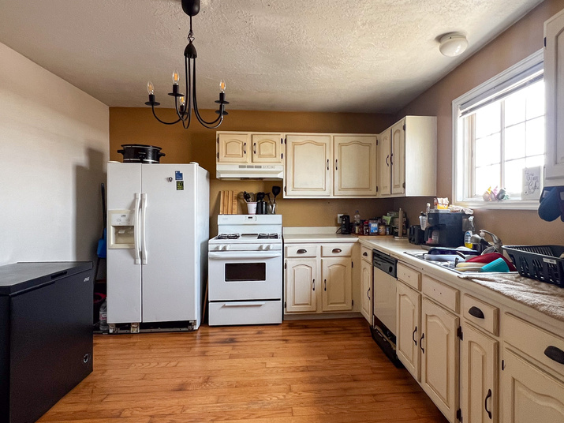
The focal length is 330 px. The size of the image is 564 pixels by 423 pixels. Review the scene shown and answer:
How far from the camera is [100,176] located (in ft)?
13.1

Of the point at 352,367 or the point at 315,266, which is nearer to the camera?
the point at 352,367

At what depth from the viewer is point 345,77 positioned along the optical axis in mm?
3124

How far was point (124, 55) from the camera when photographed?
110 inches

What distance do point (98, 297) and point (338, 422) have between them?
2865 mm

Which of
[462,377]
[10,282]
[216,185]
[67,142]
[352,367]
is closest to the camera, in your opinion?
[462,377]

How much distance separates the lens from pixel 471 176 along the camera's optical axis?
260 cm

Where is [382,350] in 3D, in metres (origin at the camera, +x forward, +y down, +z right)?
(2.71, 1.18, 0.86)

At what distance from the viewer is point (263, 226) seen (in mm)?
3916

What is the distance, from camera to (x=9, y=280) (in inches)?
76.8

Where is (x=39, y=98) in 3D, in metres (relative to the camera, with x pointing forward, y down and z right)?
(3.06, -0.94, -2.01)

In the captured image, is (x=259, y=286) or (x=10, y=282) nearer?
(x=10, y=282)

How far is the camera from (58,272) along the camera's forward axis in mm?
2197

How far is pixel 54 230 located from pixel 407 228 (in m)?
3.50

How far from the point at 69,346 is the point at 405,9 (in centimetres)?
298

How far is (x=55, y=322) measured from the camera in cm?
213

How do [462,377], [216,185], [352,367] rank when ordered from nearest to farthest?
[462,377], [352,367], [216,185]

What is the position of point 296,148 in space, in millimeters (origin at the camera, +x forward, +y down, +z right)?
(3952, -718, 187)

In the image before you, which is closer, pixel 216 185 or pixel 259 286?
pixel 259 286

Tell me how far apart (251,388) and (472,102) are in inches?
105

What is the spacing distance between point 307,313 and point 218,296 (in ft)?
3.17

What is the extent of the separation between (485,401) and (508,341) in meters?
0.34

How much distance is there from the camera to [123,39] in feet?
8.35
